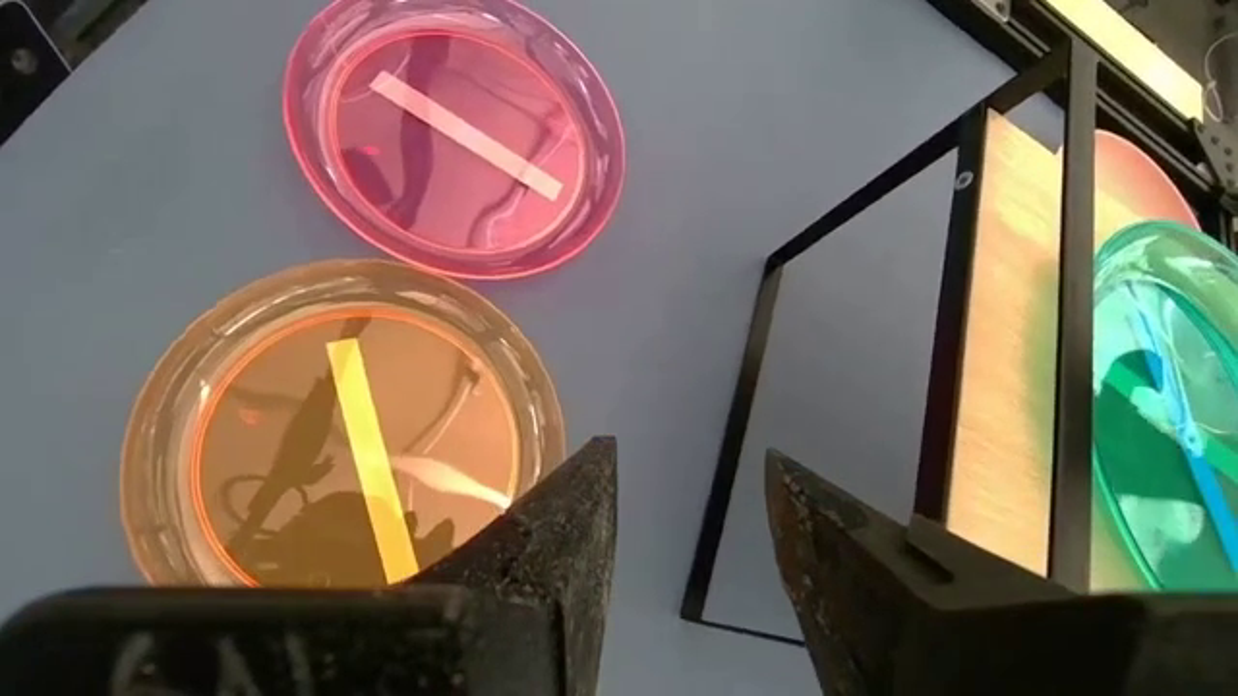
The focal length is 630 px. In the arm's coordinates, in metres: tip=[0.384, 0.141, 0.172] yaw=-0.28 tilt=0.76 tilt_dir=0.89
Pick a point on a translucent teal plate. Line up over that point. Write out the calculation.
Translucent teal plate: at (1167, 271)
Where the gripper would land: (502, 521)
Error right in the image ≈ 0.213 m
Error up in the image ≈ 0.086 m
Image right, in the arm's axes = (cos(yaw), sin(yaw)) = (cos(-0.28), sin(-0.28)) = (0.961, -0.276)
Image up, in the arm's axes = (-sin(yaw), cos(yaw)) = (0.276, 0.961)
Move = error right · image right + error up · image up = 0.213 · (0.961, -0.276) + 0.086 · (0.276, 0.961) = (0.228, 0.024) m
Goal = tip + move = (0.384, 0.141) + (0.228, 0.024) = (0.612, 0.165) m
Distance to move = √(0.228² + 0.024²) = 0.229 m
Lined up already (within 0.02 m)? 0.229 ≥ 0.02, so no
